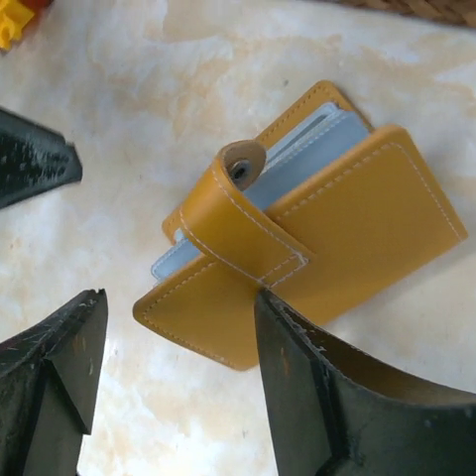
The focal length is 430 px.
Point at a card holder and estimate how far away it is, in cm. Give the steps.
Pixel: (318, 228)
Endpoints: (135, 318), (415, 146)
Size in pixels = sqrt((415 - 135)^2 + (318 - 146)^2) = 329 px
Actual size: about 10.7 cm
Distance from the camera = focal length * actual size / size in pixels = 430 * 10.7 / 329 = 14.0 cm
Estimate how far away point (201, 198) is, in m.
0.13
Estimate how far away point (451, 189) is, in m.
0.16
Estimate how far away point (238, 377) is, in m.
0.21
